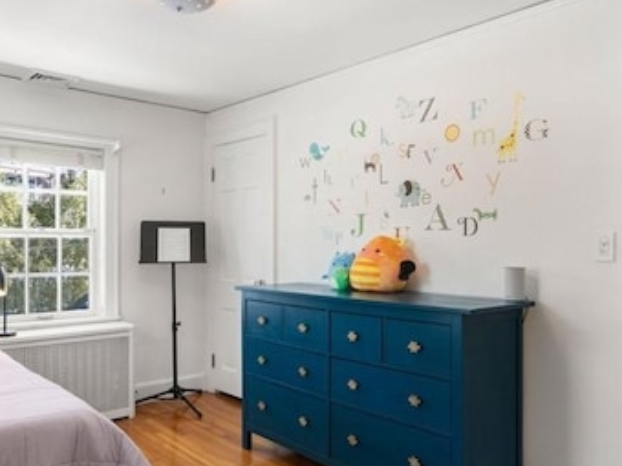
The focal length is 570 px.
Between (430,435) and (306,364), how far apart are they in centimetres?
82

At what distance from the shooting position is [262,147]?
416 cm

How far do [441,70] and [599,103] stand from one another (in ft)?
2.71

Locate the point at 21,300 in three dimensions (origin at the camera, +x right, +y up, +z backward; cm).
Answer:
(-198, -47, -384)

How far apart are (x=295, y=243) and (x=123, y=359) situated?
4.80 ft

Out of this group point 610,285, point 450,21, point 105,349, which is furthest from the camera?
point 105,349

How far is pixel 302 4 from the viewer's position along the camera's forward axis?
2629 mm

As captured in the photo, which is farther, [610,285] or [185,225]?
[185,225]

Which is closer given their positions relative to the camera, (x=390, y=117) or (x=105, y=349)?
(x=390, y=117)

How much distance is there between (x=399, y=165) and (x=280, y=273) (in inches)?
49.7

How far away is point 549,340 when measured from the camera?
98.8 inches

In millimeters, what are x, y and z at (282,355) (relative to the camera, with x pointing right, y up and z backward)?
(-159, -685, -3129)

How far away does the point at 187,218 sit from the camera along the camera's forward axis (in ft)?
15.1

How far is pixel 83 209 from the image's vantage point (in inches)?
163

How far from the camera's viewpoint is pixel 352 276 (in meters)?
3.07

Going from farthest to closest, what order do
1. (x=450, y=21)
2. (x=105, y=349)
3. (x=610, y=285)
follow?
(x=105, y=349), (x=450, y=21), (x=610, y=285)

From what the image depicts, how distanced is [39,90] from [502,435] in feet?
11.5

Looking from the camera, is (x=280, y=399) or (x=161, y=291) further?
(x=161, y=291)

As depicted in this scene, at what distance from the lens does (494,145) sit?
2.73 meters

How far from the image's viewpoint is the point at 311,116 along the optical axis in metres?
3.75

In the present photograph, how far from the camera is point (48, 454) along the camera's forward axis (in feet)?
5.74

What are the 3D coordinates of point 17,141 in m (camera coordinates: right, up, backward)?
(-1.93, 0.59, -3.77)

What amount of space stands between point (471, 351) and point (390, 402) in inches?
18.3
